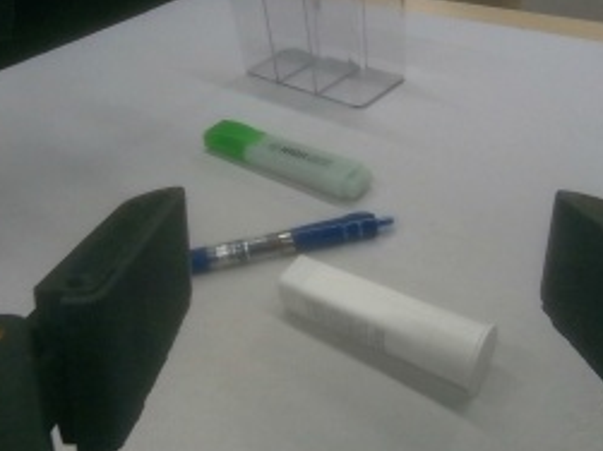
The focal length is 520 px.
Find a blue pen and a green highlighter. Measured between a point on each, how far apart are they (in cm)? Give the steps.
Blue pen: pixel (291, 243), depth ≈ 26.3 cm
Green highlighter: pixel (289, 157), depth ≈ 31.0 cm
Gap across the image ≈ 4.6 cm
Depth gap = 31.0 − 26.3 = 4.7 cm
Total distance = √(gap across the image² + depth gap²) = √(4.6² + 4.7²) = 6.6 cm
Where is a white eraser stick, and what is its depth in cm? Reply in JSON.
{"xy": [385, 322], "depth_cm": 19.9}
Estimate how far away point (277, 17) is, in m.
0.385
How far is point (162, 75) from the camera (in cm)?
45.7
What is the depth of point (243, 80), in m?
0.432
